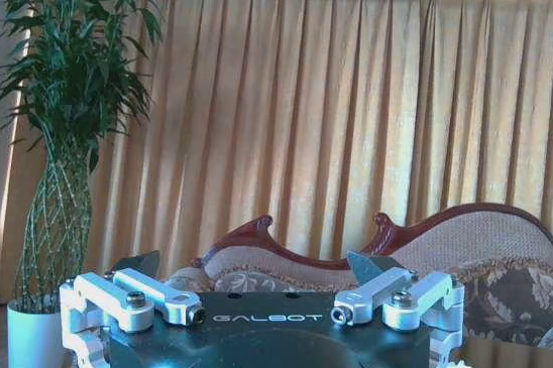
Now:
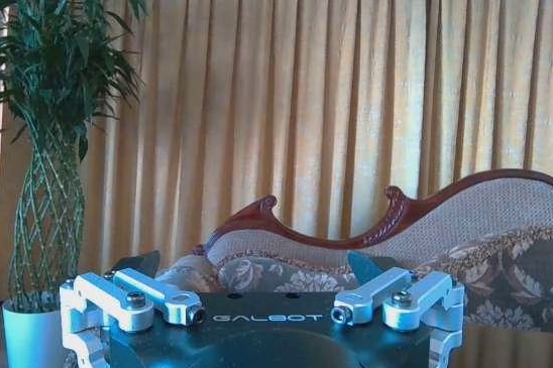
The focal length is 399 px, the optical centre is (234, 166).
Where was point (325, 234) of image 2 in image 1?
[317, 254]
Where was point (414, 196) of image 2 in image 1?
[401, 223]
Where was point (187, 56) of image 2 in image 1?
[195, 80]
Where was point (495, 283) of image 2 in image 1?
[471, 308]
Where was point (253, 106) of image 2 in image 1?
[255, 130]
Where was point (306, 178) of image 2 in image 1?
[301, 201]
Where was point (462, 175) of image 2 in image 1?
[448, 207]
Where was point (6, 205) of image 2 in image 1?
[13, 210]
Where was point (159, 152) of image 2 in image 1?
[164, 168]
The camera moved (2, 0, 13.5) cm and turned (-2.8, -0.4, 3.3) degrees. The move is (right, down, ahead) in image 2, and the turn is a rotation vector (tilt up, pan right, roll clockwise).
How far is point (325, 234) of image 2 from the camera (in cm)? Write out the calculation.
Match in image 1: (317, 254)
Lens distortion: small
Without the rotation = (317, 254) rotated by (2.8, 0.4, -3.3) degrees = (323, 229)
Disparity in y = 229 - 234 = -5 px, too small to triangulate
Estimated depth: about 234.5 cm
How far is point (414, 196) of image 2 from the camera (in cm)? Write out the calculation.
Match in image 1: (401, 223)
Lens distortion: small
Without the rotation = (401, 223) rotated by (2.8, 0.4, -3.3) degrees = (406, 194)
Disparity in x = 406 - 414 = -8 px, too small to triangulate
Estimated depth: about 220.7 cm
